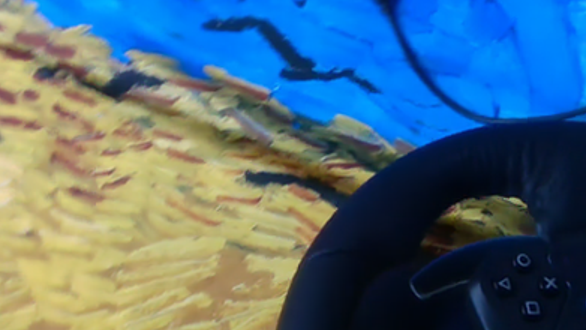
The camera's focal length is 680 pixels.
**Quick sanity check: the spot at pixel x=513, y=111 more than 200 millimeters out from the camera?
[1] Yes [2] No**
[1]

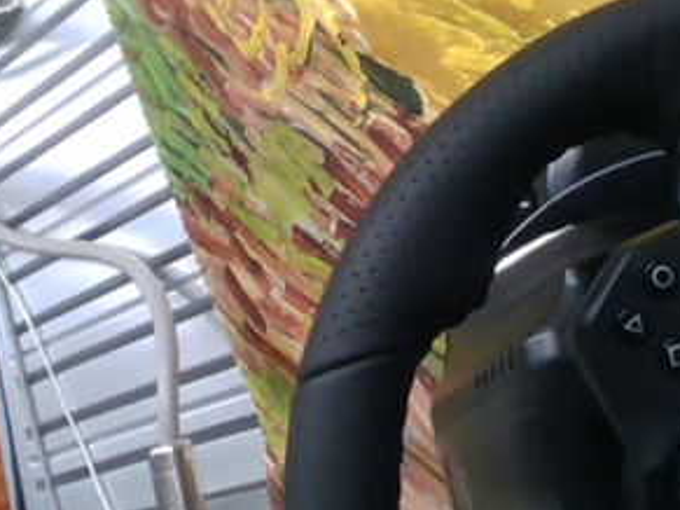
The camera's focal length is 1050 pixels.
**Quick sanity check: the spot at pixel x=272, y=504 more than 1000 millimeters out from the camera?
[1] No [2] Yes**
[1]

